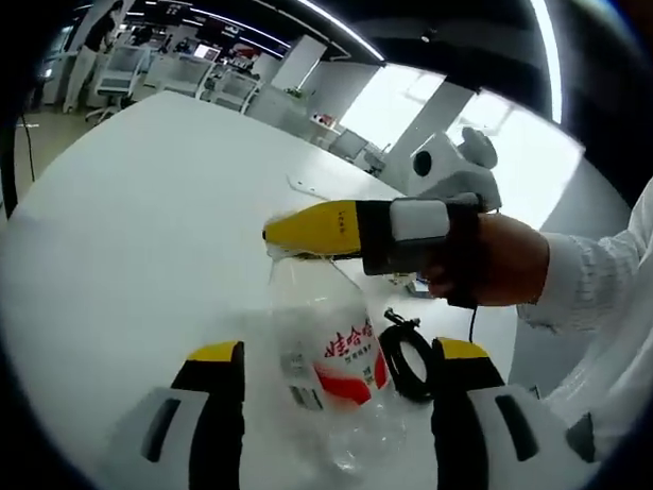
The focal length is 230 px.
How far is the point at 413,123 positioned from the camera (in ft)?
9.472

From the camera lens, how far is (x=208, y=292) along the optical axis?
168 mm

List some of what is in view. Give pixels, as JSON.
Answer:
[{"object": "white table", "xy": [130, 268]}, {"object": "upright clear water bottle", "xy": [329, 364]}]

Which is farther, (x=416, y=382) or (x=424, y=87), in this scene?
(x=424, y=87)

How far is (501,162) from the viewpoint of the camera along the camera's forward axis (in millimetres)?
1899

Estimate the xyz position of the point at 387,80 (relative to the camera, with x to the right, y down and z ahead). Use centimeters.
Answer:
(115.8, -328.9, 345.4)

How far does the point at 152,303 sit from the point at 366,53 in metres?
5.589

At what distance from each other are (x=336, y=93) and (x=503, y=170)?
423.4cm

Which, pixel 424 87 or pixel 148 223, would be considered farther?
pixel 424 87

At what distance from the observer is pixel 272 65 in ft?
13.765

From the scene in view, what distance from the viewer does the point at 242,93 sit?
2.152 metres

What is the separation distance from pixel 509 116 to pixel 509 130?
0.236m

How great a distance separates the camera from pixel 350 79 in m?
4.192

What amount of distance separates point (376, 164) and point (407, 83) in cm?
190.5

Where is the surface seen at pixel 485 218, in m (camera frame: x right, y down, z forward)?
(0.113, -0.019, 0.130)

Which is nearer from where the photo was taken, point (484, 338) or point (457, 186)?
point (457, 186)

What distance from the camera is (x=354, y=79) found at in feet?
13.518

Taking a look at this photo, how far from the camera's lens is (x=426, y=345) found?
10.15 inches
